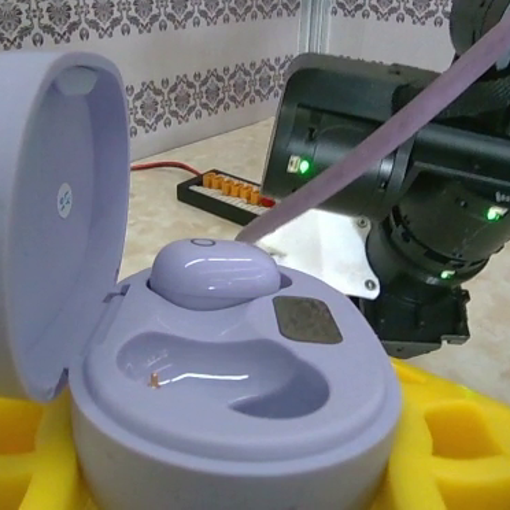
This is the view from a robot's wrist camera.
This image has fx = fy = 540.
### In this picture, how far from the camera is the seated earbud?
8 cm

### I need the length of the seated earbud.
2 cm

